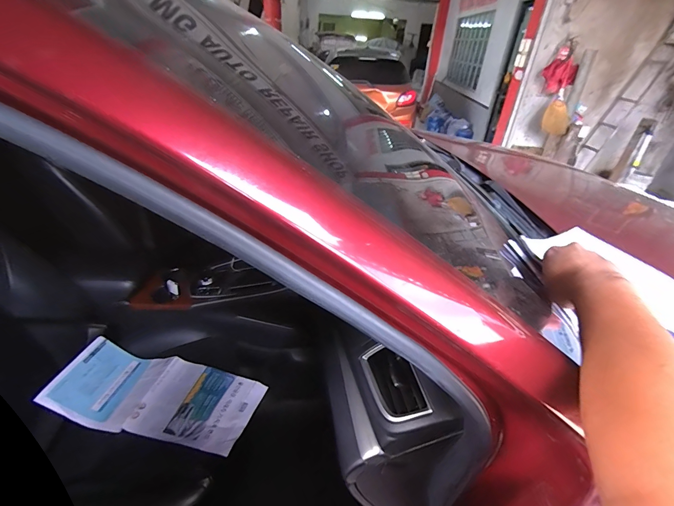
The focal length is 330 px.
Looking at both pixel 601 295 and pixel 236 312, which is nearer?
pixel 601 295

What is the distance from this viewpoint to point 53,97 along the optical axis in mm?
187

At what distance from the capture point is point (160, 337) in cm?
100.7

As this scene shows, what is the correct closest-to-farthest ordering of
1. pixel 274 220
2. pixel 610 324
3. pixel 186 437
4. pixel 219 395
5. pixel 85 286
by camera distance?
pixel 274 220 < pixel 610 324 < pixel 186 437 < pixel 219 395 < pixel 85 286

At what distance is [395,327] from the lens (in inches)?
10.81

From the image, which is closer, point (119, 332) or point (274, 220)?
point (274, 220)

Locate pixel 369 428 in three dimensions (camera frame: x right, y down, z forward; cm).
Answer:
(4.6, 25.0, 47.4)

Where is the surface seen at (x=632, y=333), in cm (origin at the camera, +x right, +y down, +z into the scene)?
(23.4, 6.4, 26.3)

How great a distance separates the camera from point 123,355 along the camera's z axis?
966 millimetres

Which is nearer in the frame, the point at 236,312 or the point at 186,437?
the point at 186,437

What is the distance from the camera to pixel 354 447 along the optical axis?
47.8 cm

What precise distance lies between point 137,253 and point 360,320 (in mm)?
1351

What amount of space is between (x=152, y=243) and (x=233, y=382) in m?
0.792

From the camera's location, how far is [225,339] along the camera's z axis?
103.4 cm

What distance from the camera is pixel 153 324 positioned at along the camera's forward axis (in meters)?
1.013

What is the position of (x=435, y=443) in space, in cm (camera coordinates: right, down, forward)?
(12.3, 23.8, 41.5)

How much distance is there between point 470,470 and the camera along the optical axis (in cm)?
40.5

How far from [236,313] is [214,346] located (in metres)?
0.125

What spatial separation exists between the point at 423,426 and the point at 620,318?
23.7cm

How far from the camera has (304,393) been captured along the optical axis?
1028mm

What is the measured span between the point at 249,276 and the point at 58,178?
2.085ft

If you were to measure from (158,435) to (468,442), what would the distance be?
683 millimetres

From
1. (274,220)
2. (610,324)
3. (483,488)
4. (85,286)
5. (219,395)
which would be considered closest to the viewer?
(274,220)
